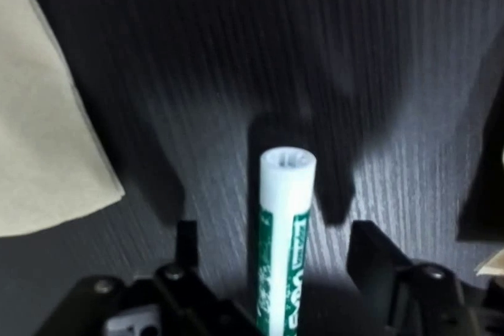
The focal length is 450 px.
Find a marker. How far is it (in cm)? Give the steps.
Location: (285, 237)
Edges: (256, 244), (306, 246)
Apparent size = √((306 − 256)² + (246 − 244)²) = 50 px
Real size ≈ 1.7 cm
Depth = focal length × real size ÷ apparent size = 450 × 1.7 ÷ 50 = 15.3 cm
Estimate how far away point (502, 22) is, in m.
0.136
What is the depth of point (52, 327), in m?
0.100
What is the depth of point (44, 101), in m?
0.144
